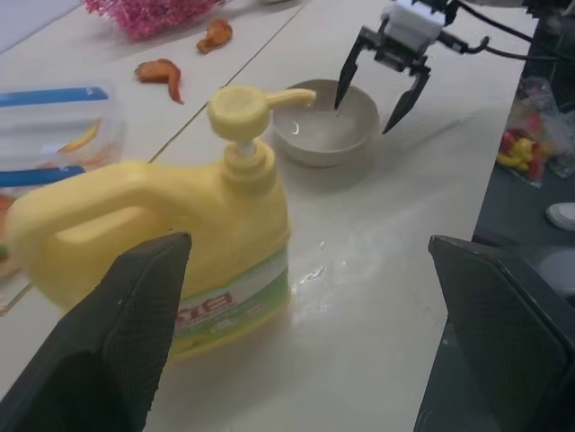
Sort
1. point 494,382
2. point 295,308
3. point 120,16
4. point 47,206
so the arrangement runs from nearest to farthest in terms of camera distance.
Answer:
point 494,382
point 47,206
point 295,308
point 120,16

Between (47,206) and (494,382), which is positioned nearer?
(494,382)

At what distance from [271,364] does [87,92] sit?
365mm

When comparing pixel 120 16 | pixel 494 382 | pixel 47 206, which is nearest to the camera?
pixel 494 382

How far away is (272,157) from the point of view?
0.548 feet

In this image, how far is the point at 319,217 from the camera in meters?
0.395

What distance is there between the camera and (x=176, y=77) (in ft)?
1.601

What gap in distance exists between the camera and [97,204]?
0.136 meters

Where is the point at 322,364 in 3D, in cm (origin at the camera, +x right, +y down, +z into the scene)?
(3.0, 12.9, 30.8)

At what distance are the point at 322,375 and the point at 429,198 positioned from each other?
0.225 meters

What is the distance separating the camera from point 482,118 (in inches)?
18.22

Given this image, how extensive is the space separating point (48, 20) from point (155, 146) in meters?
0.394

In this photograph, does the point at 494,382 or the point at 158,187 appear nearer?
the point at 494,382

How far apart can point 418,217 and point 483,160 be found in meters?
0.124

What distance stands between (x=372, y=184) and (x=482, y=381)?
1.145ft

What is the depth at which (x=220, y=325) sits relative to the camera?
0.239m

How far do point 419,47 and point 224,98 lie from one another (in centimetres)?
26.5

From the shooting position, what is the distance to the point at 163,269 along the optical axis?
0.261 feet

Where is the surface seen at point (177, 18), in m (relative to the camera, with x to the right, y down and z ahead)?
(-0.180, -0.325, 0.575)

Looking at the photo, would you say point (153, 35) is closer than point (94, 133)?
No

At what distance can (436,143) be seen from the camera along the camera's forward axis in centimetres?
44.3

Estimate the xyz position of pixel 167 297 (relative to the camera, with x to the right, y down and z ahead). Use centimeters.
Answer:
(-2.8, 1.9, 8.2)

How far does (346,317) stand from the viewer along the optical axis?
33.2cm
